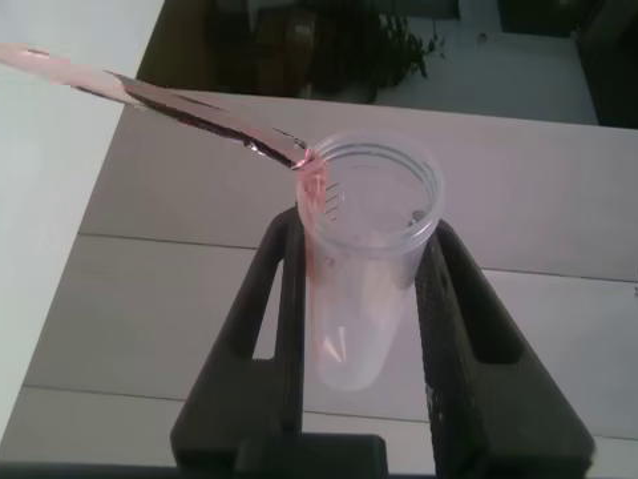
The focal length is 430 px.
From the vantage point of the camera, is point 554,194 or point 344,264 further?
point 554,194

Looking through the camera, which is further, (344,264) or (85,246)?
(85,246)

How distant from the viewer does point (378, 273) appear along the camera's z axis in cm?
10.7

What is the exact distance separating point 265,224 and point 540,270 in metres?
0.728

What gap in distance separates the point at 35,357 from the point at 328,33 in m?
3.211

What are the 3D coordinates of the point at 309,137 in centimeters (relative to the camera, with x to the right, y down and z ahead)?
(-2.5, -26.1, 111.1)

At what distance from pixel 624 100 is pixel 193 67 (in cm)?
343.6

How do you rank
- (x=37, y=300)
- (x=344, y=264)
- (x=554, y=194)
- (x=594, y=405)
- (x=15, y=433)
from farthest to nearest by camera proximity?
(x=554, y=194) > (x=594, y=405) > (x=15, y=433) > (x=37, y=300) > (x=344, y=264)

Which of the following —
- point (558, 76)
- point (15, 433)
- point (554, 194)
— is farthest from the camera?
point (558, 76)

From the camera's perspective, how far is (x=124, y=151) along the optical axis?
1116mm

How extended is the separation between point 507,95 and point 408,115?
3041mm

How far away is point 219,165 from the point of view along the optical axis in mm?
1117

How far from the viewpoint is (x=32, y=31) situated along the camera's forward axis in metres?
0.269

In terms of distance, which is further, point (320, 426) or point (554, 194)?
point (554, 194)

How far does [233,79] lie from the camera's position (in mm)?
3357

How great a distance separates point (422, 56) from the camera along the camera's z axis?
378.8 cm

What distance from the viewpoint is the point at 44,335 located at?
1009 millimetres

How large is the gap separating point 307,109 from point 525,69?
11.393 ft

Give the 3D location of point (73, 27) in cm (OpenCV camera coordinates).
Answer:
(-17.5, -15.2, 30.9)

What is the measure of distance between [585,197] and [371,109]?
59.7 centimetres

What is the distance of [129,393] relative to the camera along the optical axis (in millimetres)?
957

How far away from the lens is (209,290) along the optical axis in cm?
107.7

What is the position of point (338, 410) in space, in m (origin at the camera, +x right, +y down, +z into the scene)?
(0.043, 0.375, 0.943)
